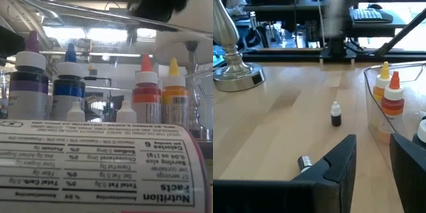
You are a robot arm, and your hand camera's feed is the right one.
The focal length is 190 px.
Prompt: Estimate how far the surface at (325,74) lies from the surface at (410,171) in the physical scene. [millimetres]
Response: 543 millimetres.

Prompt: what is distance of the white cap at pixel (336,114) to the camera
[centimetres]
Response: 35.5 centimetres.

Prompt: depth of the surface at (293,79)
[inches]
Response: 22.8 inches.

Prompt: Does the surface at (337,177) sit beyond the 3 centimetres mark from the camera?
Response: Yes.

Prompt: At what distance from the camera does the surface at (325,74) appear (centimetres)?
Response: 59.7 centimetres.

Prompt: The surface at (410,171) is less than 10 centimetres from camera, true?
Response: Yes.

